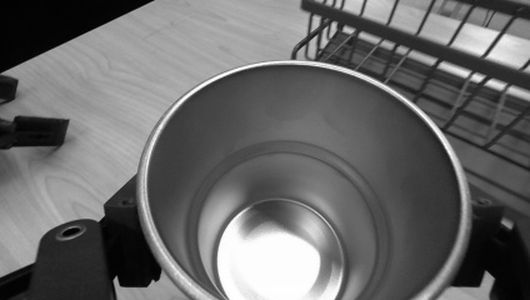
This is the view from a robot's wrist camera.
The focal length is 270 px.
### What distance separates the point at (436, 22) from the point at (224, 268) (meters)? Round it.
0.43 m.

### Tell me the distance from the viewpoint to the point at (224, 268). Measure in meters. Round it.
0.10 m.

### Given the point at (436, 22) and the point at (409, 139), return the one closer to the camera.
The point at (409, 139).

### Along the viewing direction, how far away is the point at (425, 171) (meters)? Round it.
0.06 m.

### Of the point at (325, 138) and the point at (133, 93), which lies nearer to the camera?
The point at (325, 138).

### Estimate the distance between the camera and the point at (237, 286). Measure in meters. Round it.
0.10 m.

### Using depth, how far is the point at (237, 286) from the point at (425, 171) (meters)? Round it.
0.07 m.

